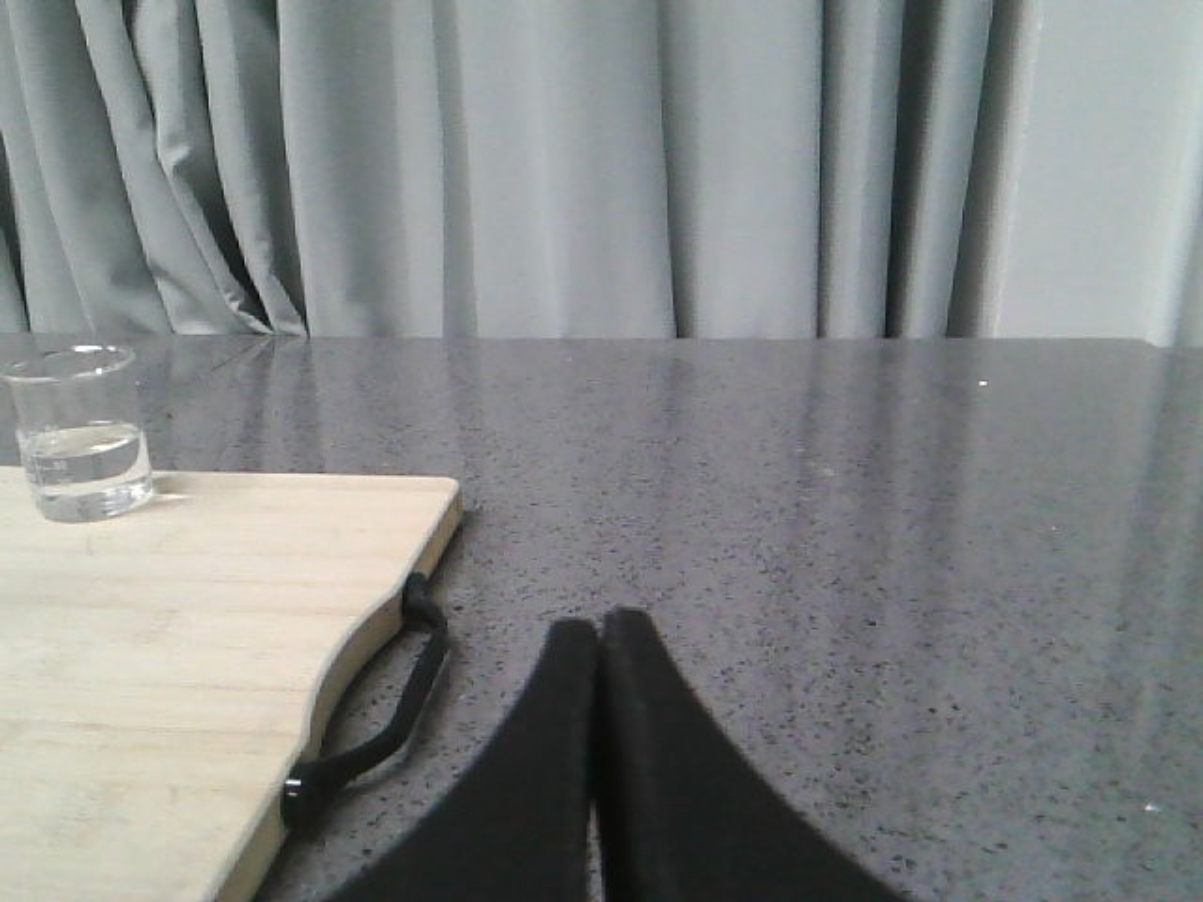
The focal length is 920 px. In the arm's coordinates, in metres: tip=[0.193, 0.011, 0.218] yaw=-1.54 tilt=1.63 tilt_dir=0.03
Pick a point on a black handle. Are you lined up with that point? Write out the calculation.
Black handle: pixel (399, 730)
Where the gripper would land, going straight down: below the picture
Offset right in the picture ~ -0.061 m
Offset up in the picture ~ 0.119 m
Picture right, in the arm's axes = (cos(yaw), sin(yaw)) = (cos(-1.54), sin(-1.54)) = (0.031, -1.000)
Picture up, in the arm's axes = (-sin(yaw), cos(yaw)) = (1.000, 0.031)
Move = offset right * picture right + offset up * picture up = -0.061 * (0.031, -1.000) + 0.119 * (1.000, 0.031) = (0.117, 0.065) m
Goal = tip + move = (0.193, 0.011) + (0.117, 0.065) = (0.310, 0.076) m
Length of the move = sqrt(0.117**2 + 0.065**2) = 0.134 m
Lined up (within 0.02 m)? 0.134 >= 0.02, so no
